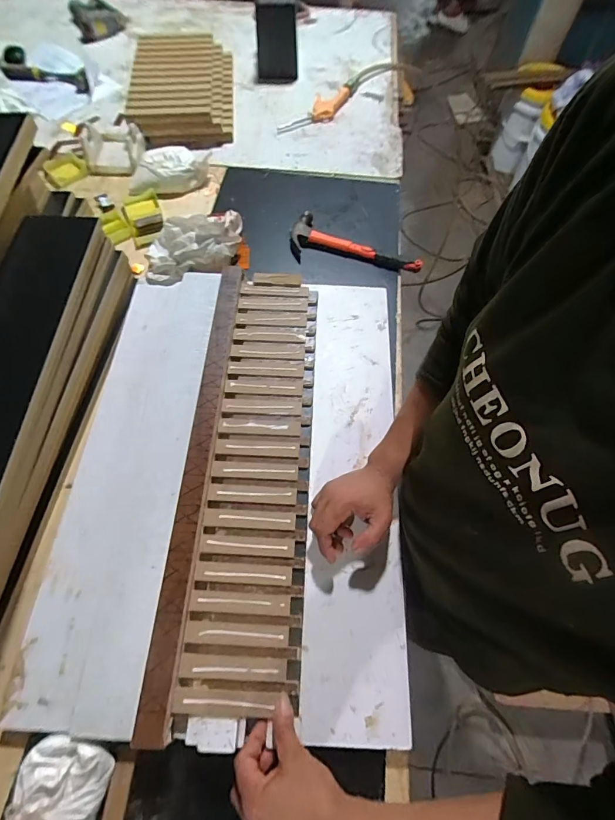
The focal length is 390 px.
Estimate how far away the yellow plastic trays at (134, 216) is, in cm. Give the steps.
Opposite edges: (100, 219), (164, 219)
Physical size ≈ 12.5 cm
Apparent size = 164 - 100 = 64 px
Depth = focal length · physical size / apparent size = 390 · 12.5 / 64 = 76.2 cm
